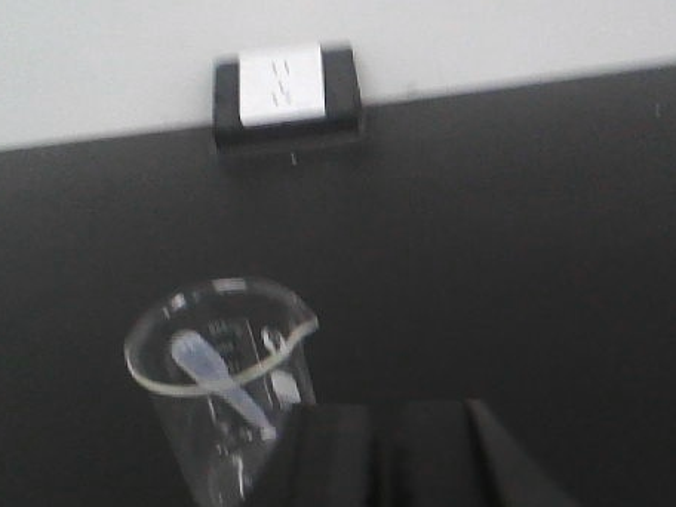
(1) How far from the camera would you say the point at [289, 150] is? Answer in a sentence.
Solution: The depth of the point at [289, 150] is 732 mm.
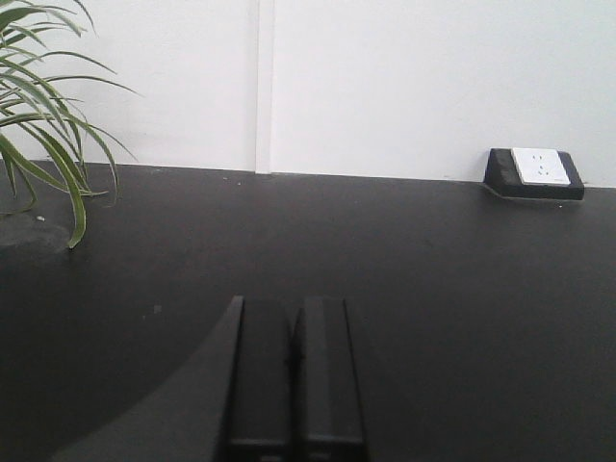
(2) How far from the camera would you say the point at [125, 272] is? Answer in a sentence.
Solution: The depth of the point at [125, 272] is 516 mm.
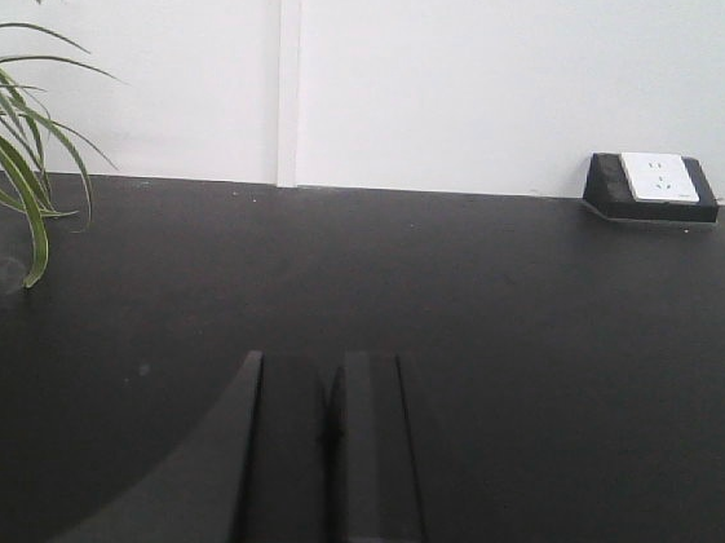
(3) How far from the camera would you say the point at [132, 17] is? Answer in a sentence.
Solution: The depth of the point at [132, 17] is 792 mm.
